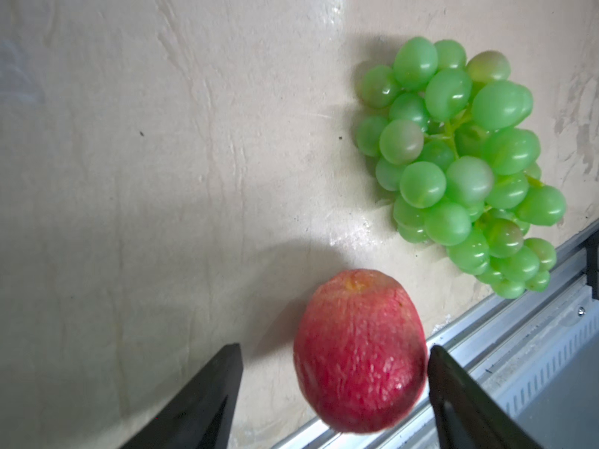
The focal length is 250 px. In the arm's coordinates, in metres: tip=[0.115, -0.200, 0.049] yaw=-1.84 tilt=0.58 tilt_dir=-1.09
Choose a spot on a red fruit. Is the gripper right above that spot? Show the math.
Red fruit: pixel (359, 343)
Where the gripper would land: (331, 362)
Error right in the image ≈ 0.005 m
Error up in the image ≈ 0.012 m
Image right, in the arm's axes = (cos(yaw), sin(yaw)) = (cos(-1.84), sin(-1.84)) = (-0.266, -0.964)
Image up, in the arm's axes = (-sin(yaw), cos(yaw)) = (0.964, -0.266)
Move = error right · image right + error up · image up = 0.005 · (-0.266, -0.964) + 0.012 · (0.964, -0.266) = (0.010, -0.008) m
Target = tip + move = (0.115, -0.200) + (0.010, -0.008) = (0.125, -0.208) m
Length of the move = √(0.010² + (-0.008)²) = 0.013 m
Lined up (within 0.02 m)? 0.013 < 0.02, so yes
